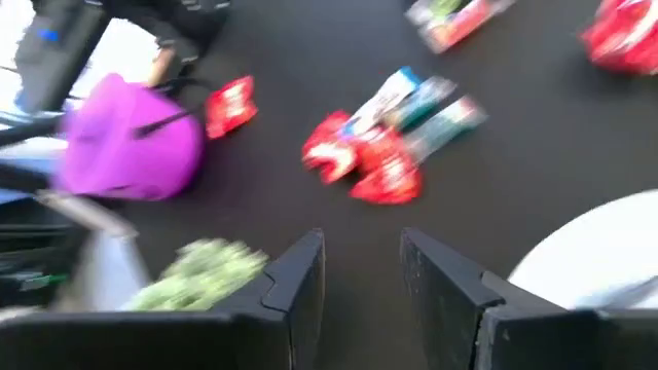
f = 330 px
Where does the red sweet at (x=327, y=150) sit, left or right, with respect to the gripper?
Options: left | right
left
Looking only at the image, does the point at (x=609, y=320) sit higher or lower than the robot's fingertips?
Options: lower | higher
lower
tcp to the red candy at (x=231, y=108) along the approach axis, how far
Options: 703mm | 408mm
408mm
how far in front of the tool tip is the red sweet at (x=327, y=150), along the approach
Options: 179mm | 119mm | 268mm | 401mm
268mm
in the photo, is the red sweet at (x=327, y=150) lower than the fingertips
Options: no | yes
no
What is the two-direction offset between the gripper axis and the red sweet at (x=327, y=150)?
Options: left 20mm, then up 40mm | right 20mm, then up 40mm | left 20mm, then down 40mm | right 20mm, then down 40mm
left 20mm, then down 40mm
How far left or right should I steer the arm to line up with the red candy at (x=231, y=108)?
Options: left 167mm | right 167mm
left 167mm
